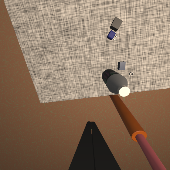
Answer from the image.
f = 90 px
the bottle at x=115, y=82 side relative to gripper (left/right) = right
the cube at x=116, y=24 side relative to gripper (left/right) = right
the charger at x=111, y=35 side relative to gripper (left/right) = right
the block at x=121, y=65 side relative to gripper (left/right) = right
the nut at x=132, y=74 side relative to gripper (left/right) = right
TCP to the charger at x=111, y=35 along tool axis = 29.1 cm
